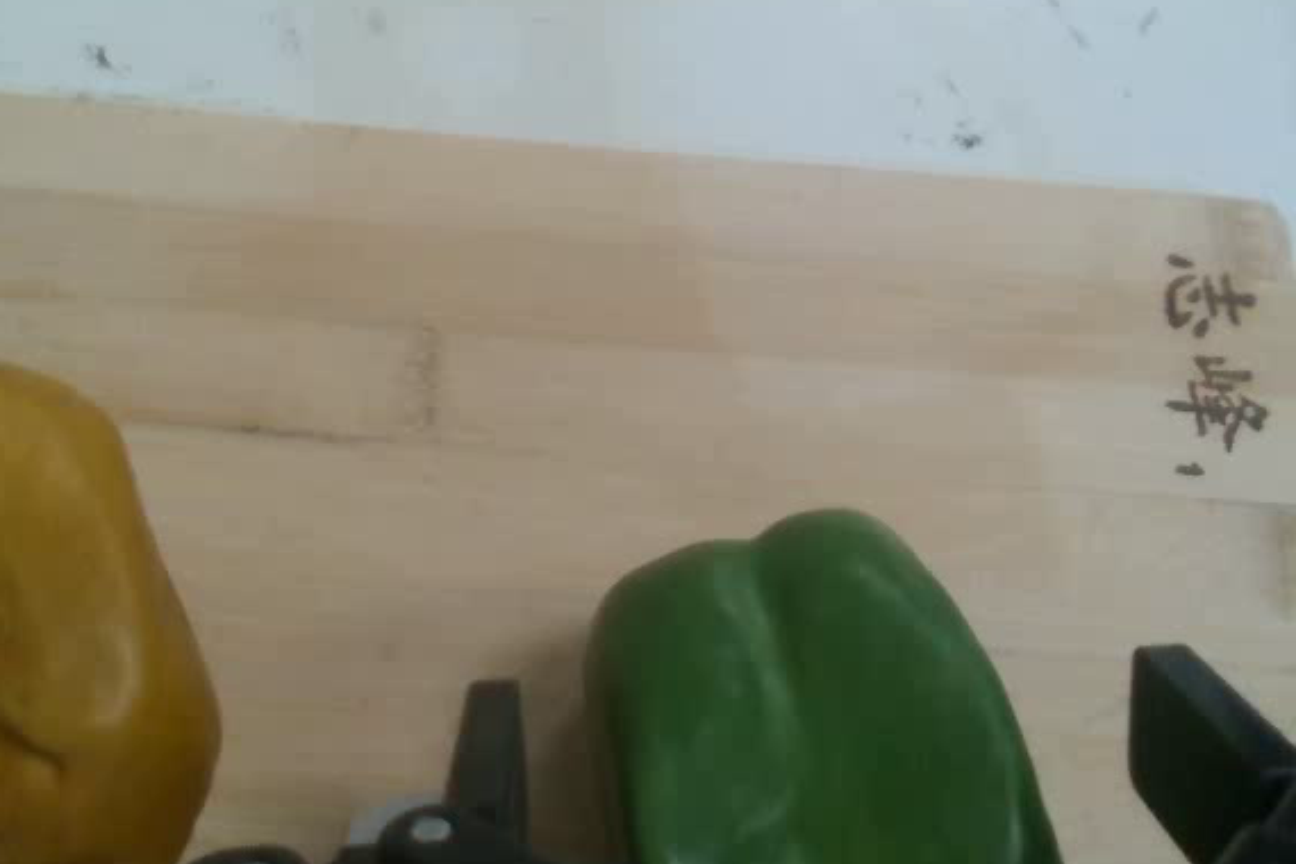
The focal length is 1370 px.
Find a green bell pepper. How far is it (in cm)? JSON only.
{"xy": [819, 758], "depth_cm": 19.3}
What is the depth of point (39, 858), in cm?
19.6
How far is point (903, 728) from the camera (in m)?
0.194
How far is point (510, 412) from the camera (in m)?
0.275
